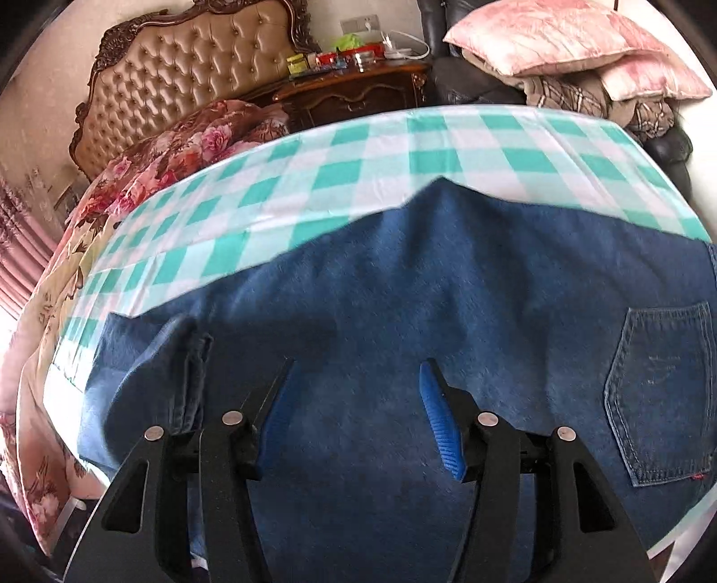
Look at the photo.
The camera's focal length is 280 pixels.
Input: Work out how far pixel (x=319, y=140) is from the camera's viewpoint. (in centimetres) Roughly is fine.
Output: 38
Input: Which is nearer to the camera, would you say: pixel (x=370, y=335) or pixel (x=264, y=409)?
Output: pixel (x=264, y=409)
Input: Depth to pixel (x=261, y=295), please. (in centimetres) Roughly is fine.
Output: 22
Input: which one is more distant pixel (x=277, y=493) or pixel (x=495, y=233)
Output: pixel (x=495, y=233)
